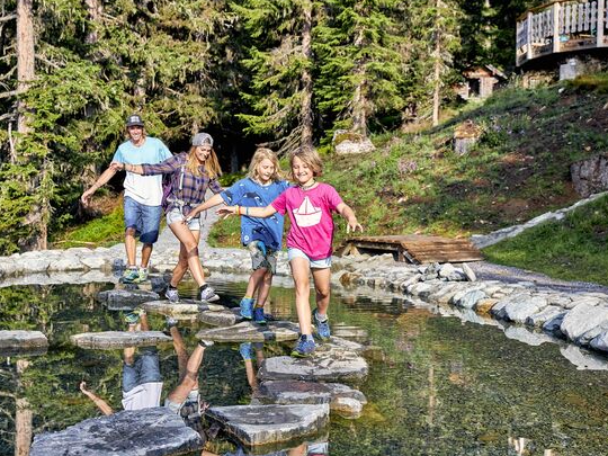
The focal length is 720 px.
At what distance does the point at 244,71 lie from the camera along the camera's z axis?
34109 millimetres

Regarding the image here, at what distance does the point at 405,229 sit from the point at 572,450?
14190 mm

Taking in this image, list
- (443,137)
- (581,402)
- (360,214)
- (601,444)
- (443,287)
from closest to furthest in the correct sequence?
(601,444) → (581,402) → (443,287) → (360,214) → (443,137)

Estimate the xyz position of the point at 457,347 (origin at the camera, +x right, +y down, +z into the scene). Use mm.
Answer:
(1436, 1115, 6730)

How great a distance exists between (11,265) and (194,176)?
22.8 ft

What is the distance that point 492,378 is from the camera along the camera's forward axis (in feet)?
18.1

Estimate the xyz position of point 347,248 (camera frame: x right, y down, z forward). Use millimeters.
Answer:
(990, 462, 16460)

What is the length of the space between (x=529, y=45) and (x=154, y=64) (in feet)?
44.6

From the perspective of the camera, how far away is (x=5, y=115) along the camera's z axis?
1928 cm

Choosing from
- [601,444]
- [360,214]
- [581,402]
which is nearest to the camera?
[601,444]

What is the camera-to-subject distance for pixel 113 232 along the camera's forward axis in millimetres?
23523

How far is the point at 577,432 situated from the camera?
415 centimetres

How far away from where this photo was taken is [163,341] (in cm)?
669

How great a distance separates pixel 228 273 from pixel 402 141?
12.9 meters

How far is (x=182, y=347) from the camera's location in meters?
6.49

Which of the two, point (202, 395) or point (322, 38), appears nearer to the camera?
point (202, 395)

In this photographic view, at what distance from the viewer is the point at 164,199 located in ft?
29.1

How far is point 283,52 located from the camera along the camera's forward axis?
1225 inches

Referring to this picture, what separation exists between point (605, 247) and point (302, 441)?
10.3m

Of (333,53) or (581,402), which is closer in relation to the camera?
(581,402)

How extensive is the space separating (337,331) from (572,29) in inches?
827

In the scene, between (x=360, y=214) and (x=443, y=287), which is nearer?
(x=443, y=287)

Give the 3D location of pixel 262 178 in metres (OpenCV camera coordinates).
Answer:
(-0.42, -0.51, 7.46)
